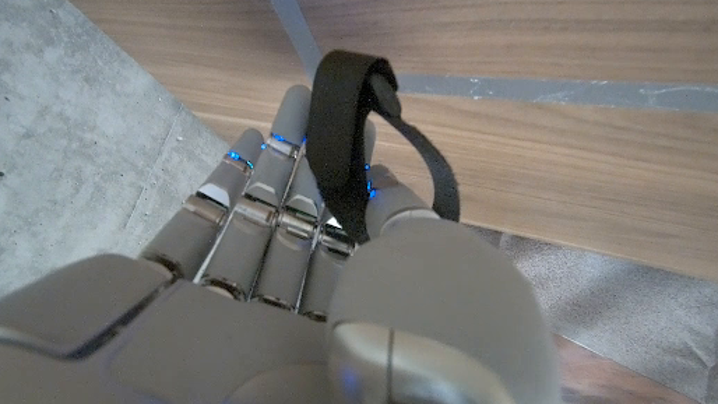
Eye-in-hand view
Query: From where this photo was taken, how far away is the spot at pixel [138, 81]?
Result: 33.7 cm
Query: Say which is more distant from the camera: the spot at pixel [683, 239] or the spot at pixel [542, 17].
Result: the spot at pixel [683, 239]
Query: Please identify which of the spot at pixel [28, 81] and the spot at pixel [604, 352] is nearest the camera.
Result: the spot at pixel [28, 81]
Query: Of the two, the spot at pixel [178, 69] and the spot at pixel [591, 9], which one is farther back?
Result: the spot at pixel [178, 69]
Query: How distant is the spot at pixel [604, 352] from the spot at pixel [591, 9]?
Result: 36.3 cm
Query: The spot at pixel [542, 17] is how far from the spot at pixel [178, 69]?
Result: 31.2 cm
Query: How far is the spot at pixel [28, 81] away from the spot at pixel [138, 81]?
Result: 9.9 cm
